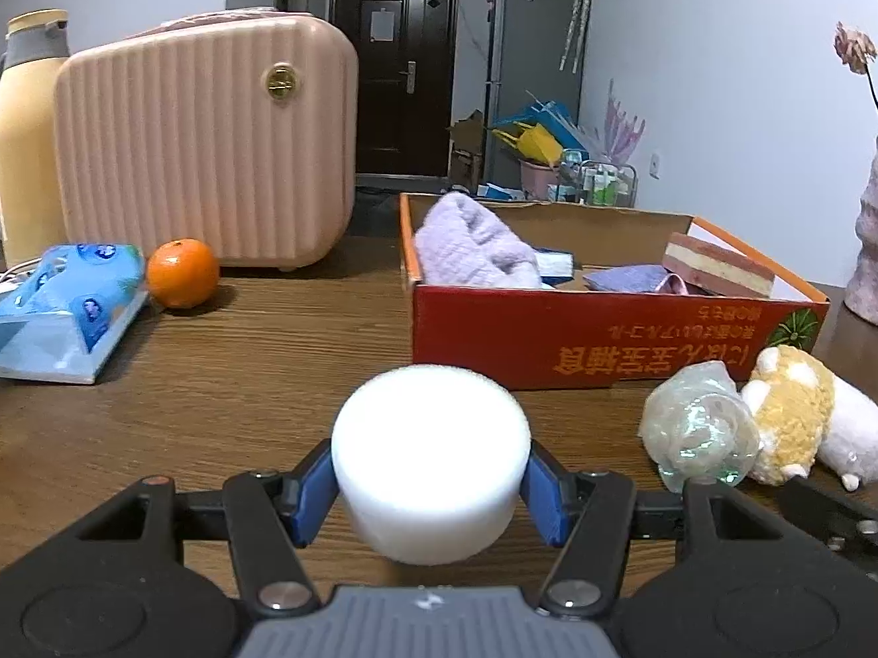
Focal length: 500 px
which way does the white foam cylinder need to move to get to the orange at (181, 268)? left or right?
left
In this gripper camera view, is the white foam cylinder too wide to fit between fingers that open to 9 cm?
No.
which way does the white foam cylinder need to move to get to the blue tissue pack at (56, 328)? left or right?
left
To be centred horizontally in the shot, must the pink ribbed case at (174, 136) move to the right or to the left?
right
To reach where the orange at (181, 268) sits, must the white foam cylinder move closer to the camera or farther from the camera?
farther
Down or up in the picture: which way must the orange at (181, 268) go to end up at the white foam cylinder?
down
